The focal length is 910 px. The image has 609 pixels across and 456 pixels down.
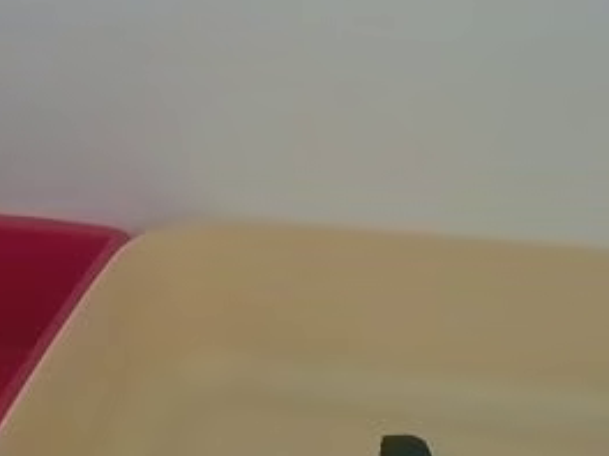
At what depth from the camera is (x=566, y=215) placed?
15.28 inches

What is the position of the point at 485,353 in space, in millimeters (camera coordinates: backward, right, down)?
(-413, 78, 56)

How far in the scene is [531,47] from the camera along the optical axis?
36.3 centimetres

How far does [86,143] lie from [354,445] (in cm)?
17.9

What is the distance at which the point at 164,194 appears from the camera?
0.41m

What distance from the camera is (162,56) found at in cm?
38.6

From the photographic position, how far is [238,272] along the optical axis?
41.5 centimetres

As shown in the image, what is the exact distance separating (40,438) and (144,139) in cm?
16.1

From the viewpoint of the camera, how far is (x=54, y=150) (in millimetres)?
412

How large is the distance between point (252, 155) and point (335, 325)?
8.7 centimetres

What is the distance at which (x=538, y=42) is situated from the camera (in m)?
0.36

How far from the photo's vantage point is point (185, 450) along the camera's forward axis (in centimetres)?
37.8

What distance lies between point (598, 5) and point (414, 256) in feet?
0.39

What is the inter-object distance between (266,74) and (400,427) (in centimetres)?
16.2

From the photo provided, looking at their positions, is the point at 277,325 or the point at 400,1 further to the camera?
the point at 277,325

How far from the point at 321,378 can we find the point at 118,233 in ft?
0.38

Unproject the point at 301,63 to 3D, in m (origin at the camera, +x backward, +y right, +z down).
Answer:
(-0.379, -0.003, -0.067)

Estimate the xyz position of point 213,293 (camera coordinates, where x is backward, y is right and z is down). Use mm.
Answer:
(-418, -43, 30)

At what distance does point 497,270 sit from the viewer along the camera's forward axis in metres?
0.40

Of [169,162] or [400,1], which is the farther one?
[169,162]
